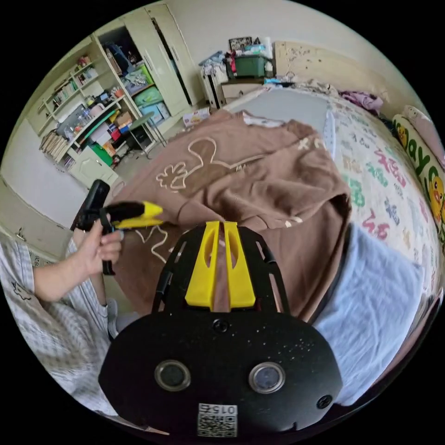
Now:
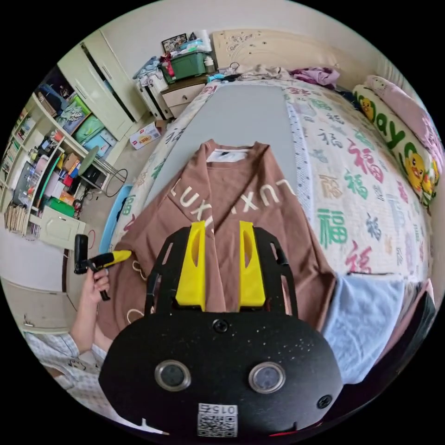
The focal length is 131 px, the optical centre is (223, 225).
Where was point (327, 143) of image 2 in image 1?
[355, 141]
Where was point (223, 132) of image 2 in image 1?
[267, 113]
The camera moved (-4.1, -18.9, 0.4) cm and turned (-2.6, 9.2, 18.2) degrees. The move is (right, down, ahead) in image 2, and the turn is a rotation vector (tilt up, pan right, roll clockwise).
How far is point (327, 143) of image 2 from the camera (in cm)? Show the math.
Same point in image 1: (355, 141)
Lens distortion: too large to triangulate
Depth by eye ≈ 34.0 cm
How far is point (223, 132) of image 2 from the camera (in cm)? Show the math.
Same point in image 1: (267, 113)
Lens distortion: too large to triangulate
Depth by eye ≈ 41.3 cm
